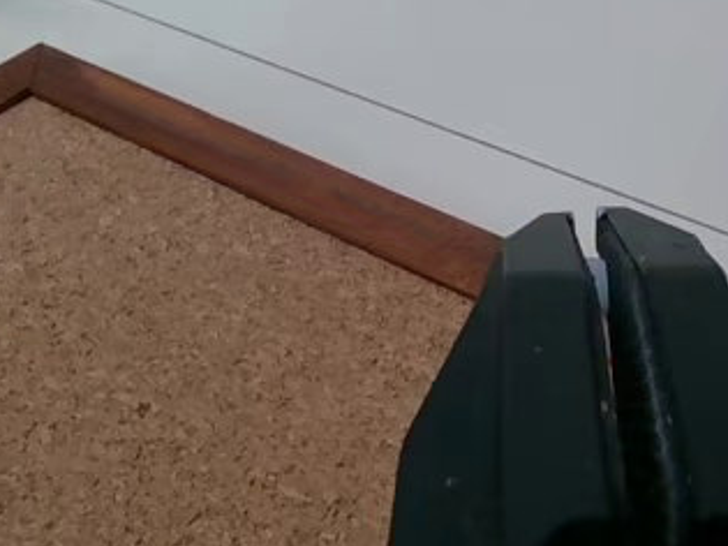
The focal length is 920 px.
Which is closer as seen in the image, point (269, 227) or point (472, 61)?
point (269, 227)

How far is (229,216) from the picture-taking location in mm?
226

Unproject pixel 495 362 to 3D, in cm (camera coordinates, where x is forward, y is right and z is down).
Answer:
(7.2, 1.0, 0.7)

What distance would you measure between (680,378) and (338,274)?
0.144 m

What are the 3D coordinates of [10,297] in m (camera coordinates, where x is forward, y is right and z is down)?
(0.214, -0.077, 0.004)

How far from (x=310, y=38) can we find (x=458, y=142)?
0.078m

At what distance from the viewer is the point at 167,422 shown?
184 millimetres

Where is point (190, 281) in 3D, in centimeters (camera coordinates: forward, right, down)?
(21.1, -3.8, 0.1)

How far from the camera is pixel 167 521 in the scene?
16.9 centimetres

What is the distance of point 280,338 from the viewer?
19.5 centimetres

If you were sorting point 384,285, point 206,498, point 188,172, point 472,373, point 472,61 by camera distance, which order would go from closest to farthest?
point 472,373, point 206,498, point 384,285, point 188,172, point 472,61

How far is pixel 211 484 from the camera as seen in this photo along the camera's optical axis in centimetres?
17.3

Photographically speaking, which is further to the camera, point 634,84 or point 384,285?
point 634,84

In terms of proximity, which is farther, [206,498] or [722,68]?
[722,68]

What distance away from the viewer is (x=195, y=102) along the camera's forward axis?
10.88 inches

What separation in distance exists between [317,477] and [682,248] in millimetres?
104

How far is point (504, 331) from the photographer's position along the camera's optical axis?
0.072 metres

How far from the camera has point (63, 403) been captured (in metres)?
0.191

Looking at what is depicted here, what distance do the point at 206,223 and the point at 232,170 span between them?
0.018 m

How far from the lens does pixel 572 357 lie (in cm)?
6.9

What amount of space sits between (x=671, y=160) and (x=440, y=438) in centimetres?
18.8

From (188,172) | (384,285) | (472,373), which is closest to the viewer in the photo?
(472,373)

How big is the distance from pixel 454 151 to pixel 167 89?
3.73 inches
